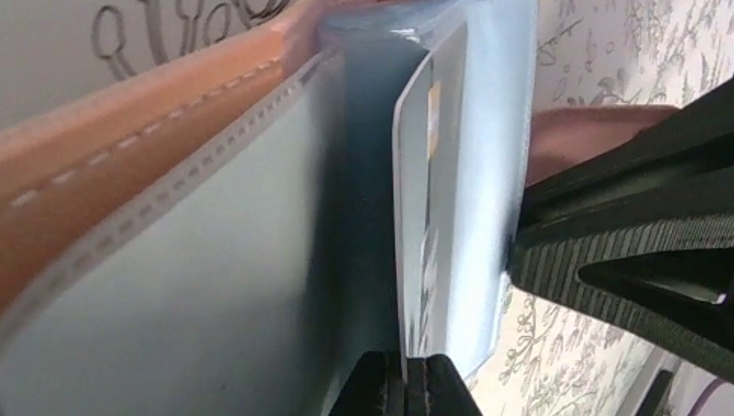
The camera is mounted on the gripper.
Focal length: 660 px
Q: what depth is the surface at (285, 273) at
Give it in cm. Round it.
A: Around 10 centimetres.
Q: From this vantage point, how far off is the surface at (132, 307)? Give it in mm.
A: I'd estimate 73 millimetres.
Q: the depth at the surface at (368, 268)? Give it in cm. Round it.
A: 11 centimetres from the camera.
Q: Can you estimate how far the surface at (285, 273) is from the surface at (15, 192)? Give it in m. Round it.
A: Roughly 0.04 metres in a straight line.
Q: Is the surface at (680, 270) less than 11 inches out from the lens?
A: yes
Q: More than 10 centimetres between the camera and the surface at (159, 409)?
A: no
